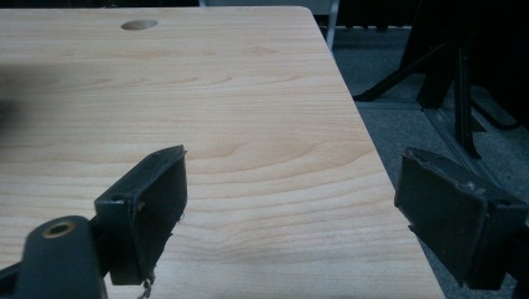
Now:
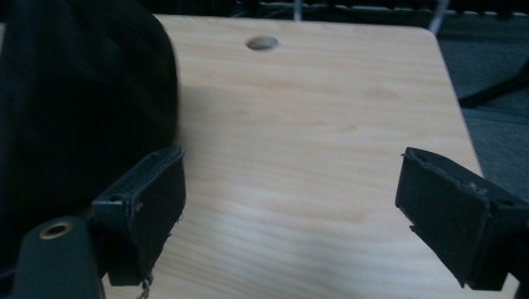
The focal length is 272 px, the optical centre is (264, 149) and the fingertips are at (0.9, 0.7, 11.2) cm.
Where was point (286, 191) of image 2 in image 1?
[147, 141]
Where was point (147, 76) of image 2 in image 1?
out of view
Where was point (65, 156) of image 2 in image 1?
out of view
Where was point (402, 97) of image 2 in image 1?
[279, 52]
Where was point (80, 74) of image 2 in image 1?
out of view
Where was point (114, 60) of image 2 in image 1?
out of view
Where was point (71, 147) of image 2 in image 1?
out of view
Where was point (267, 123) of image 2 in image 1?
[133, 86]
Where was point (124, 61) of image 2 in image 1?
out of view
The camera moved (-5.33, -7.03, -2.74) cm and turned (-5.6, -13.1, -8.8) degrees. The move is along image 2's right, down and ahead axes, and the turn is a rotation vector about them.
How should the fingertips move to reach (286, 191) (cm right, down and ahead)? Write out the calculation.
In image 1: (147, 141)
Lens distortion: small
Without the rotation = (147, 141) rotated by (5.6, 13.1, 8.8) degrees = (219, 103)
Shift in y = 103 - 191 = -88 px
Pixels from centre = 103 - 149 = -46 px
Depth = (focal length · move down - pixels from centre · move ahead) / shift = (272 · (-7.03) - (-46) · (-2.74)) / (-88) = (-1912.16 - 126.04) / (-88) = -2038.2 / (-88) = 23.2 cm
Right of the camera = (x - centre x) · depth / focal length = (286 - 264) · 23.2 / 272 = 1.9 cm
Down from the camera = (y - centre y) · depth / focal length = (191 - 149) · 23.2 / 272 = 3.6 cm
Offset = (right, down, depth) - fingertips = (1.9, 3.6, 23.2) - (0.9, 0.7, 11.2) = (1.0, 2.9, 12.0) cm
Between the fingers? no
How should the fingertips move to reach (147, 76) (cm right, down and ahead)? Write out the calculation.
In image 1: out of view, so can't triangulate
Estimated depth ≈ 18.1 cm
Right of the camera = (x - centre x) · depth / focal length = (147 - 264) · 18.1 / 272 = -7.8 cm
Down from the camera = (y - centre y) · depth / focal length = (76 - 149) · 18.1 / 272 = -4.9 cm
Offset = (right, down, depth) - fingertips = (-7.8, -4.9, 18.1) - (0.9, 0.7, 11.2) = (-8.7, -5.6, 6.9) cm
Between the fingers? no
